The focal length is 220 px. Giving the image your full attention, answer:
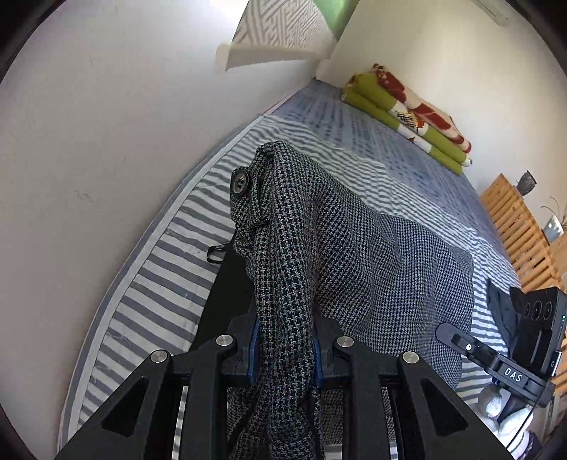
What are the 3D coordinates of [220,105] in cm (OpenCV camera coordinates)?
(-10.8, -23.6, 31.4)

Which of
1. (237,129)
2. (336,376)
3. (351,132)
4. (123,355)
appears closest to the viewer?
(336,376)

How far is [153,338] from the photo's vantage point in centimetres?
19.4

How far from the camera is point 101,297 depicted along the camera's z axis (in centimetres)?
19.6

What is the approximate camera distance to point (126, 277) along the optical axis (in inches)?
8.62

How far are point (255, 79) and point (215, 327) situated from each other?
48.6cm

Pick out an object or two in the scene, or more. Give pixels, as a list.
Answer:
- houndstooth garment (372,255)

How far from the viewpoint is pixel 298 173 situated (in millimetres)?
119

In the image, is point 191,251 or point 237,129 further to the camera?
point 237,129

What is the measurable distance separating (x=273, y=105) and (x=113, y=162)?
0.661 metres

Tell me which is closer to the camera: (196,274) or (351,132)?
(196,274)

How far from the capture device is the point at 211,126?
329 millimetres

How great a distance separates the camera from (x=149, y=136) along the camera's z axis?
0.186 metres

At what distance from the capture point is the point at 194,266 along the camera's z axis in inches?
10.12

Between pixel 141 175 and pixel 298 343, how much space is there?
24.5 cm

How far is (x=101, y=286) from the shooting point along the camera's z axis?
194mm

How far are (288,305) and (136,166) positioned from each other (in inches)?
8.82

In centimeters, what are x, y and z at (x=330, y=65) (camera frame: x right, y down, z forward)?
(35.4, -134.1, 124.3)
